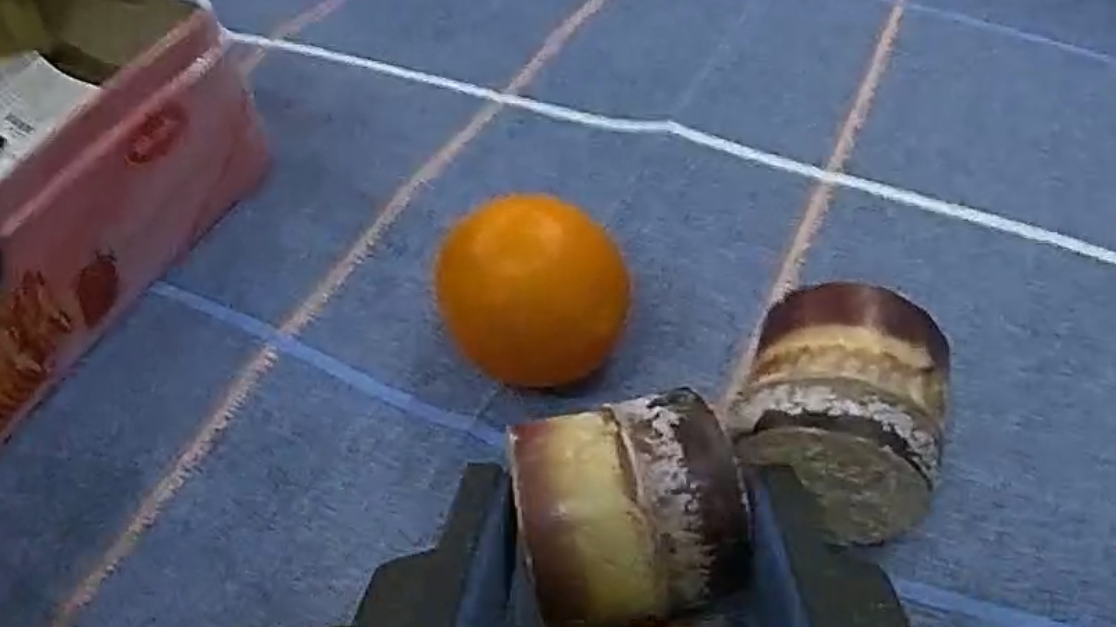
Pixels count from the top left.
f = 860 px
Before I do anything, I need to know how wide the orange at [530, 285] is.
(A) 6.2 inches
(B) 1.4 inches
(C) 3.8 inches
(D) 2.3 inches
(B)
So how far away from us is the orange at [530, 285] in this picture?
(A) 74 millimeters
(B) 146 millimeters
(B)
